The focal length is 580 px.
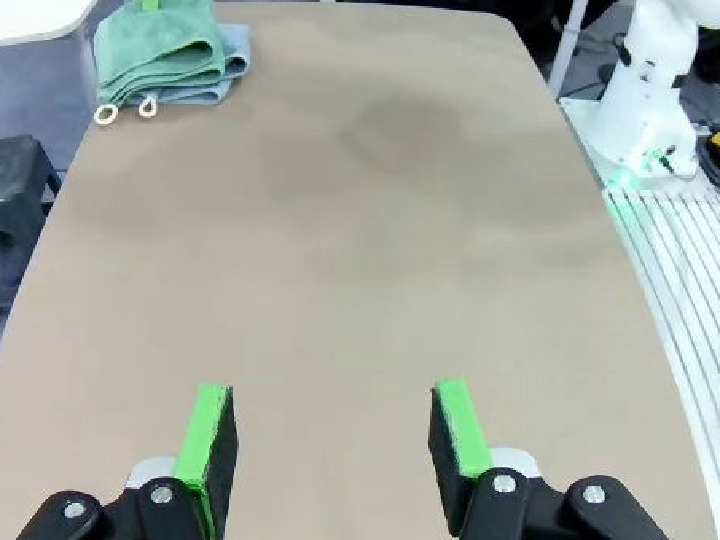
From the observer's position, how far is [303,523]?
1.218 ft

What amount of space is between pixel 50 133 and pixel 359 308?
2.023 metres

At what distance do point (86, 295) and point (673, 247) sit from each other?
2.562 ft

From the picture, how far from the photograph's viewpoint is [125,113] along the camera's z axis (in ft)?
2.142

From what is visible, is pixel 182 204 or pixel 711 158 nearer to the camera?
pixel 182 204

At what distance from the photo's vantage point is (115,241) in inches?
20.43

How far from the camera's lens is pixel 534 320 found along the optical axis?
501mm

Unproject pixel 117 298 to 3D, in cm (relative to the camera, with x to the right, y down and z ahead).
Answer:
(-21.3, 2.6, 47.7)

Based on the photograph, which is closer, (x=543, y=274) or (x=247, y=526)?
(x=247, y=526)

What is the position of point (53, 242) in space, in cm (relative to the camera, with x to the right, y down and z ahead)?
(-30.1, -2.6, 51.3)

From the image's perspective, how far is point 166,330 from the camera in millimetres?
462

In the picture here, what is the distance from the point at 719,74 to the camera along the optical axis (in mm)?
2743

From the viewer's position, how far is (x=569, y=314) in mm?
510

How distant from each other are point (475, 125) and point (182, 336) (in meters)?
0.433

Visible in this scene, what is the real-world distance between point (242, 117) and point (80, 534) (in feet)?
2.046

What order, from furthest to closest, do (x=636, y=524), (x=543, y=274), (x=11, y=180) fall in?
(x=11, y=180)
(x=543, y=274)
(x=636, y=524)

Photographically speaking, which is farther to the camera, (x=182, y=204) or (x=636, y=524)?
(x=182, y=204)

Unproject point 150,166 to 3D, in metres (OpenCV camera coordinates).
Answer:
(-0.226, -0.112, 0.591)

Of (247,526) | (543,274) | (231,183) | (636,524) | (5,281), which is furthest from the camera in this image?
(5,281)

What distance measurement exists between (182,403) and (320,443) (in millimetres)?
110

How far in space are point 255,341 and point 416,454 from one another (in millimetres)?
158

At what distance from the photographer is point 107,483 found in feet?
1.217

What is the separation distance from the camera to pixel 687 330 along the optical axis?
2.255 ft
